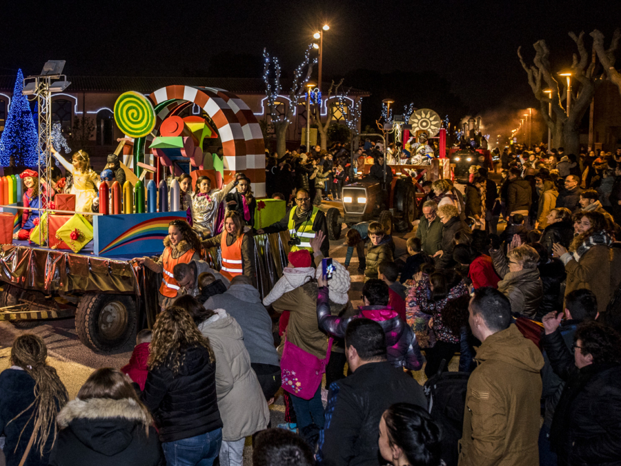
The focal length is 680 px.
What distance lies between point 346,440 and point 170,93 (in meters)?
7.55

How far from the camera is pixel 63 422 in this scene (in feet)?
10.2

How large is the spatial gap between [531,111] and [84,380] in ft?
237

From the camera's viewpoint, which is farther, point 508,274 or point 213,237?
point 213,237

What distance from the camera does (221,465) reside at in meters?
4.44

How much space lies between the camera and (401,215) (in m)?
17.0

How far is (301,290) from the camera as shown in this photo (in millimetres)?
5180

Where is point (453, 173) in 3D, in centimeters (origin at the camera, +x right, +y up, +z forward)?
(421, 174, 1987)

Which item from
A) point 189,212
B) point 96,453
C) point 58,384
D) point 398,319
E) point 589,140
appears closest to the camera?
point 96,453

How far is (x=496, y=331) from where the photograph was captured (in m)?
3.67

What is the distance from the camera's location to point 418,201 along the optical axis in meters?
17.9

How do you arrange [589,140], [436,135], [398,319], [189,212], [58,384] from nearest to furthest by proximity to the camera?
[58,384] < [398,319] < [189,212] < [436,135] < [589,140]

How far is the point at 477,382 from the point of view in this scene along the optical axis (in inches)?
133

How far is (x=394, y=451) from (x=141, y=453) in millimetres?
1244

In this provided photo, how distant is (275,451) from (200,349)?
1.38m

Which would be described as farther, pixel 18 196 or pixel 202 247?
pixel 18 196

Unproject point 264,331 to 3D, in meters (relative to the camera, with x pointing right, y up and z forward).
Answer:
(-0.33, -0.70, 4.81)

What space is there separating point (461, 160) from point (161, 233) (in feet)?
43.0

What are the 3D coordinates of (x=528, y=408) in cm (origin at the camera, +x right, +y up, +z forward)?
(113, -91, 349)

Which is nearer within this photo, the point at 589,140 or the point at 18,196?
the point at 18,196

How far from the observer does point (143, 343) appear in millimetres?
4478

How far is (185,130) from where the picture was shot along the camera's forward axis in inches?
419

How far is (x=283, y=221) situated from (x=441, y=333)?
184 inches
